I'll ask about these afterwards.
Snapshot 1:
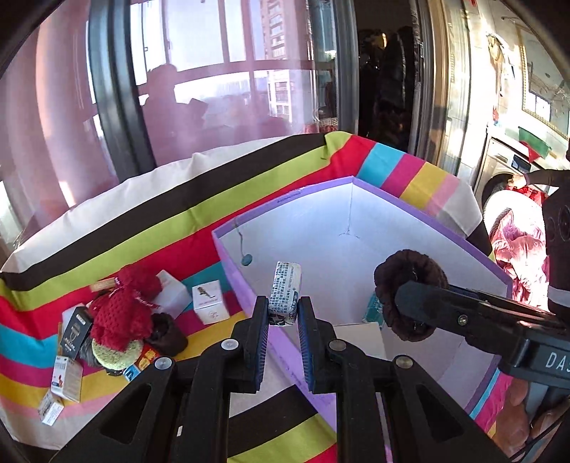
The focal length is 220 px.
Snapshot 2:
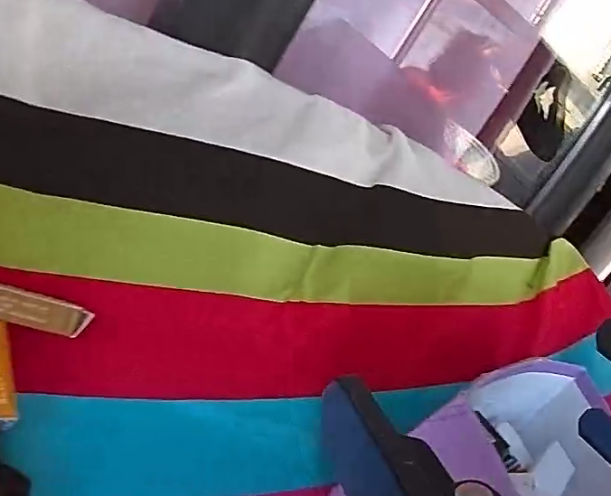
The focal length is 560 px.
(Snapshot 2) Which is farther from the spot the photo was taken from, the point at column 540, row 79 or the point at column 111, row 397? the point at column 540, row 79
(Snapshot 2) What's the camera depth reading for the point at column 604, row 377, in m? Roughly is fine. ~0.47 m
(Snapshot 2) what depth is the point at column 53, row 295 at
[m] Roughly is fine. ~0.27 m
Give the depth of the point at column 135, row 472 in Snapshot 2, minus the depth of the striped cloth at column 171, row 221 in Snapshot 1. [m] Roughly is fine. -0.08 m
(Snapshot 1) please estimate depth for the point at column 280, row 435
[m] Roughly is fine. ~0.17 m
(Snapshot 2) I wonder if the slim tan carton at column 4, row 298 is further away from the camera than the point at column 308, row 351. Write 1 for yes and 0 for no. 0
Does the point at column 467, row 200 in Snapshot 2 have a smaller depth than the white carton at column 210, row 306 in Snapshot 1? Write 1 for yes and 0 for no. 0
